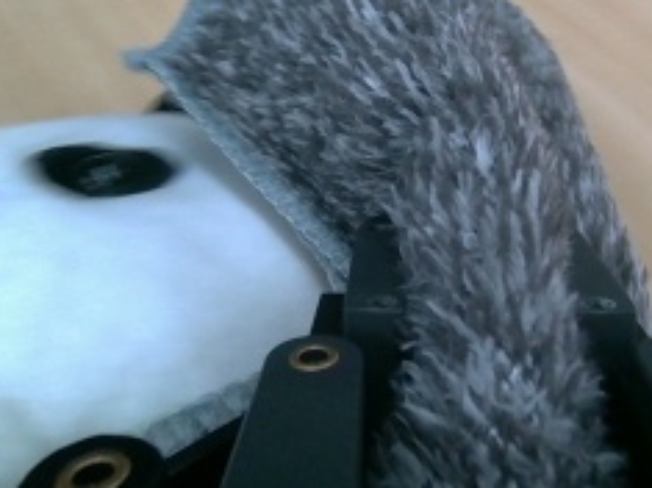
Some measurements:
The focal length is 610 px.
Which is at less depth: the spot at column 650, row 442 or the spot at column 595, row 12?
the spot at column 650, row 442

Which is at less depth: the spot at column 597, row 328 or the spot at column 553, row 40?
the spot at column 597, row 328

Which is at less depth: the spot at column 126, row 84 or the spot at column 384, row 148?
the spot at column 384, row 148

Camera-to-spot at column 608, row 112 range?
0.213 meters

How distant is the spot at column 597, row 328 from the spot at column 384, row 148?
0.046 meters

